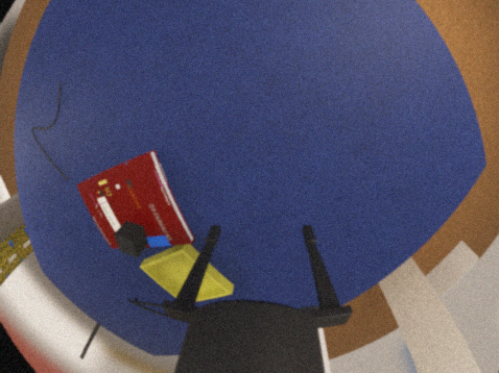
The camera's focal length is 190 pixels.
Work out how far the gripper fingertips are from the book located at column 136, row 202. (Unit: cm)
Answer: about 16.9 cm
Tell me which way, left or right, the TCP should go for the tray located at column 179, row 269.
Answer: left
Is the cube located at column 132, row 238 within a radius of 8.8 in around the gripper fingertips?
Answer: yes
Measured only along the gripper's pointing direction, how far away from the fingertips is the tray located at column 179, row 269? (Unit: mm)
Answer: about 48 mm
